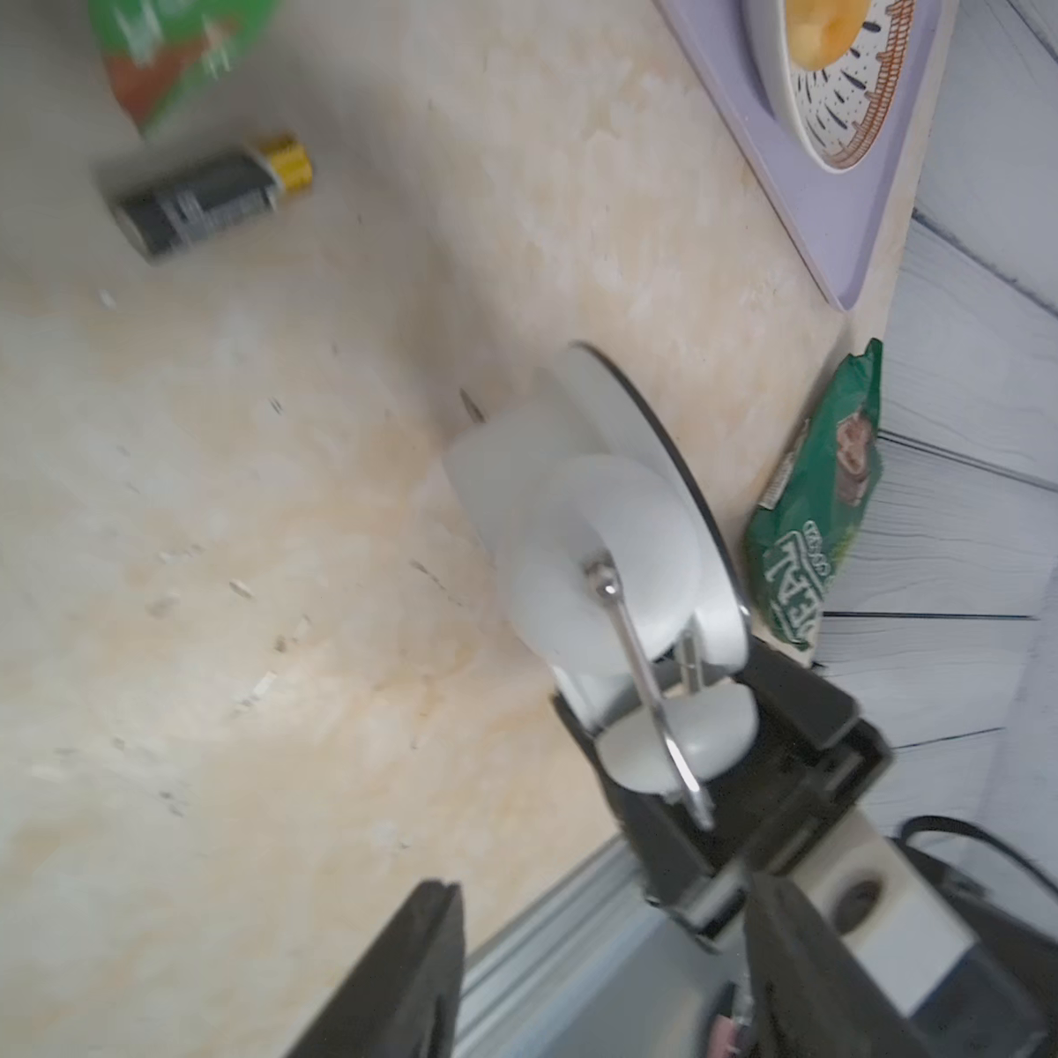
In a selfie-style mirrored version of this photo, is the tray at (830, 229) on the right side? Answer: no
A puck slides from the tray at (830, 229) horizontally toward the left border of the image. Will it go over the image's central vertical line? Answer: yes
